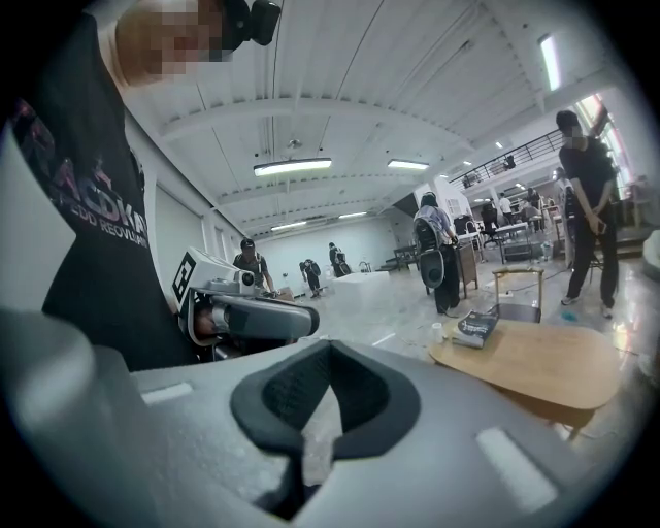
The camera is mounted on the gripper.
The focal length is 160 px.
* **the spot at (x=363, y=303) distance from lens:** 9.1 ft
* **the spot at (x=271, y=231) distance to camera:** 15.5 ft
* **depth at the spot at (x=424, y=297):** 8.2 ft
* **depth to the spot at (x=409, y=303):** 8.2 ft
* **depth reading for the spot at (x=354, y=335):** 6.6 ft
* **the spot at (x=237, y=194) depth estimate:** 9.1 ft
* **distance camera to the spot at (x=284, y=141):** 6.2 ft
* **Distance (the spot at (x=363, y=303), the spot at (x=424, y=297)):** 3.7 ft
